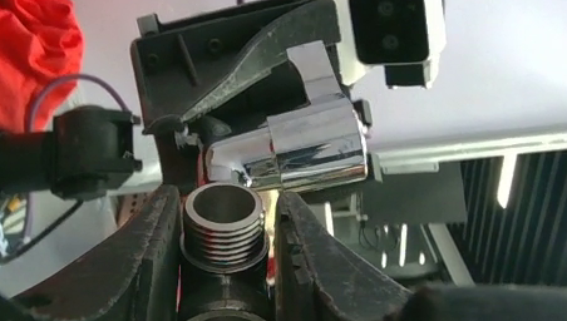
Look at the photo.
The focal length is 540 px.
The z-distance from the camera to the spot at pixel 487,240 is 4.619m.
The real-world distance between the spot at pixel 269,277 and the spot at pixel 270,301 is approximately 0.008m.
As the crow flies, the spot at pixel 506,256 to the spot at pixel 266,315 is 4.632m.
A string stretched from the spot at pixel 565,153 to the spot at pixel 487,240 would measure 1.327m.
